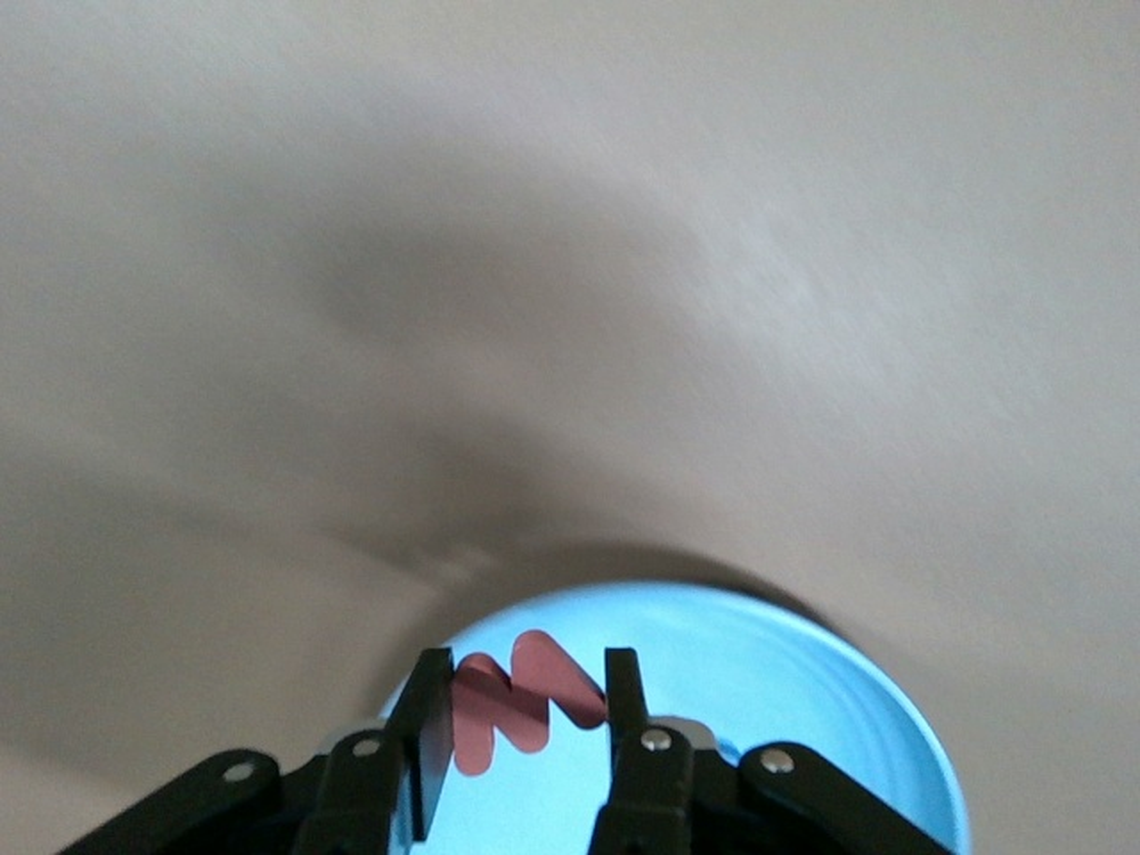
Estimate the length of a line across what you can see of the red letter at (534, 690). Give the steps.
True span ≈ 3.0 cm
Opposite edges: (453, 723), (583, 671)
Apparent span = sqrt((583 - 453)^2 + (723 - 671)^2) = 140 px
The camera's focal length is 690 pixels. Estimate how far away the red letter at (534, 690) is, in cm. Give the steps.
Depth = focal length * true span / apparent span = 690 * 3.0 / 140 = 14.8 cm
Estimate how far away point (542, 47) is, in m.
0.190
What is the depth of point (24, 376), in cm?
22.3
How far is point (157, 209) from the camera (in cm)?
20.8
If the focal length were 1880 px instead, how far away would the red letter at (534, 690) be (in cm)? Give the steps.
Depth = focal length * true span / apparent span = 1880 * 3.0 / 140 = 40.3 cm
